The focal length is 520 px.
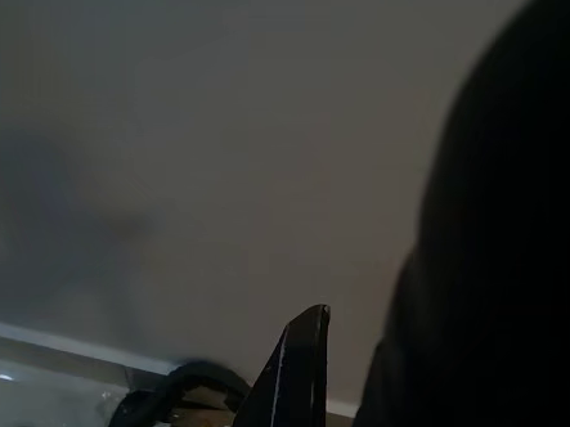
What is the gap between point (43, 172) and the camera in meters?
0.354

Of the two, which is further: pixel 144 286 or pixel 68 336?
pixel 68 336

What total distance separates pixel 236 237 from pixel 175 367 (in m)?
0.279

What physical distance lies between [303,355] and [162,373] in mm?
517

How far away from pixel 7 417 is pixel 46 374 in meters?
0.053

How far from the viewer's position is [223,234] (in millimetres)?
363

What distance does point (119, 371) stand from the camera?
575 millimetres

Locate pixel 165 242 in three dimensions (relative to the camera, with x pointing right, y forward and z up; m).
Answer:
(-0.086, 0.388, -0.021)

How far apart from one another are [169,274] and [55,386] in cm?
26.7

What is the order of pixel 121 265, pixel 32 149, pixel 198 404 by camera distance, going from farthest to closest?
pixel 198 404
pixel 121 265
pixel 32 149

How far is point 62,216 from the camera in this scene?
1.290 ft

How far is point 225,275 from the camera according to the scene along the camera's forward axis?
15.97 inches

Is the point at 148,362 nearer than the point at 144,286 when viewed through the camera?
No

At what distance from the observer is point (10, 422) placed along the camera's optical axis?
22.20 inches

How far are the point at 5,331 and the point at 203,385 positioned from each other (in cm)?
22.6

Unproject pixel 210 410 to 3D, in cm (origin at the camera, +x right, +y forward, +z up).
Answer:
(-7.6, 54.2, -20.4)

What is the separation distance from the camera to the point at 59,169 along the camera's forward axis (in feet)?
1.136

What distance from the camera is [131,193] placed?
0.350m

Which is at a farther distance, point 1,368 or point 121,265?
point 1,368

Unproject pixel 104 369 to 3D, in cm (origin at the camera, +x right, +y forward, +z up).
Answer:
(-19.5, 58.2, -17.1)

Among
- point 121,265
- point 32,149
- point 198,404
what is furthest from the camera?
point 198,404

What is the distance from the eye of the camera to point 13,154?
34.6 cm

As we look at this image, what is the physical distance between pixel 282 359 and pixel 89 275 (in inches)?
15.82
